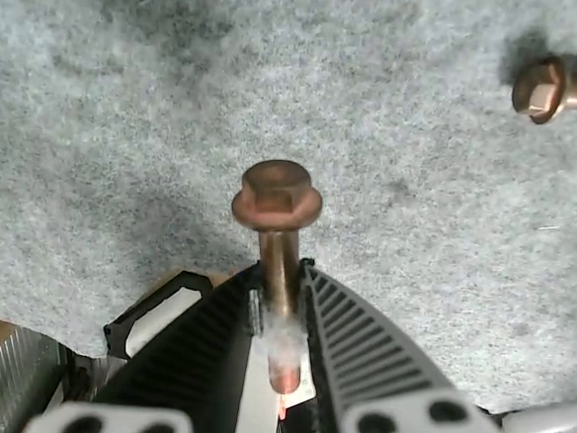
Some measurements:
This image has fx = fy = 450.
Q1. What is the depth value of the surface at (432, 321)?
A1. 216mm

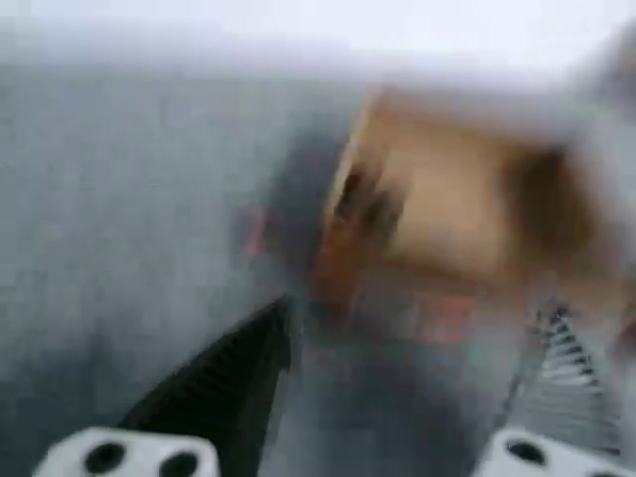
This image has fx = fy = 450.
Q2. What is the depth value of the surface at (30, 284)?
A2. 189mm

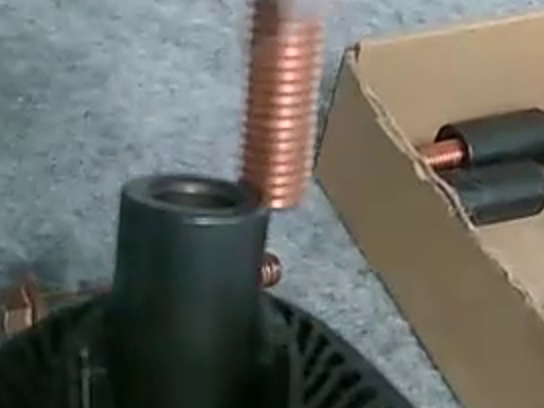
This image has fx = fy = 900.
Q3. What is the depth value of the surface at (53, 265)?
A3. 243mm

